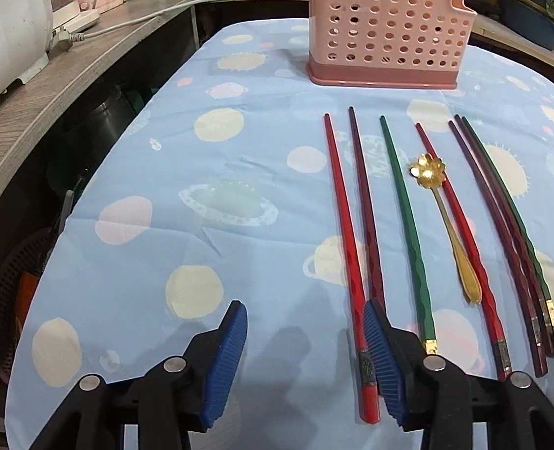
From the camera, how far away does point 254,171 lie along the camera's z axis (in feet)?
0.729

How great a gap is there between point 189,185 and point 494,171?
0.254 metres

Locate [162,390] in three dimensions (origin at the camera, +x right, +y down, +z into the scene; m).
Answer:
(-0.031, 0.043, 0.067)

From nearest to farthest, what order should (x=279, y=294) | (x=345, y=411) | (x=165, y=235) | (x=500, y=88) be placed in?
(x=345, y=411), (x=279, y=294), (x=165, y=235), (x=500, y=88)

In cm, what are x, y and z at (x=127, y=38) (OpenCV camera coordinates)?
(-18.3, -22.0, 27.8)

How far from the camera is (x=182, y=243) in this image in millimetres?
189

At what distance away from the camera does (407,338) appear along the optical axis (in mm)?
86

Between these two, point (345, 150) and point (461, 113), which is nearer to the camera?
point (345, 150)

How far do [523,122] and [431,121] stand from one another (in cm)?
14.6

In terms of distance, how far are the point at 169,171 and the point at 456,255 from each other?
0.218 metres

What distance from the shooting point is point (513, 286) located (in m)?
0.154

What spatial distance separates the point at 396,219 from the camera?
0.628 feet

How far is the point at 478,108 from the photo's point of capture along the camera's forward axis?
269 mm

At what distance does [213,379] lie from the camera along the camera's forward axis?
0.252ft

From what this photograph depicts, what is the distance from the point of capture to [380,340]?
92mm

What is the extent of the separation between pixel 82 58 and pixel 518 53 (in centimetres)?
83.5

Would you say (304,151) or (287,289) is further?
(304,151)

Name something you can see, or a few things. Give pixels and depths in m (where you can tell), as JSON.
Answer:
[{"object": "table", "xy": [203, 252], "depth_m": 0.184}, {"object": "pink perforated utensil holder", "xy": [388, 38], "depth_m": 0.251}, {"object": "gold flower spoon", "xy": [442, 213], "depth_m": 0.192}, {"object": "wooden counter", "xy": [8, 124]}]
